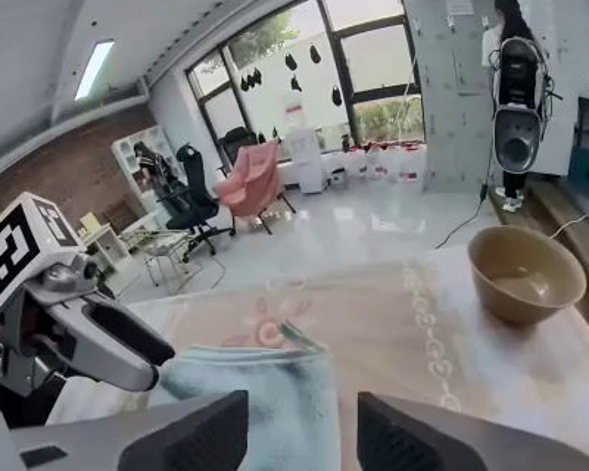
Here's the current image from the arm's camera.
Looking at the spot at pixel <311, 159> and the spot at pixel <224, 258>, the camera sits closer to the spot at pixel <224, 258>.
The estimated depth of the spot at pixel <117, 197> from the camera is 3.57 m.
Of the spot at pixel <398, 405> and the spot at pixel <427, 389>, the one sitting further away is the spot at pixel <427, 389>.
The range offset of the spot at pixel <367, 195> beyond the spot at pixel <491, 217> is 1.03 m.
The spot at pixel <367, 195> and the spot at pixel <224, 258> are 1.76 m apart.
From the spot at pixel <427, 389> to the spot at pixel <117, 197> it is 4.89 m.
